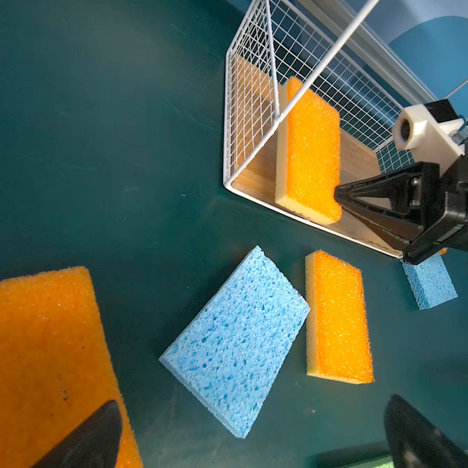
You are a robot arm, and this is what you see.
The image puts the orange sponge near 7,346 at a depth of twelve centimetres.
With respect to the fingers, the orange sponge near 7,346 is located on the left.
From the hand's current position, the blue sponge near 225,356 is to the left.
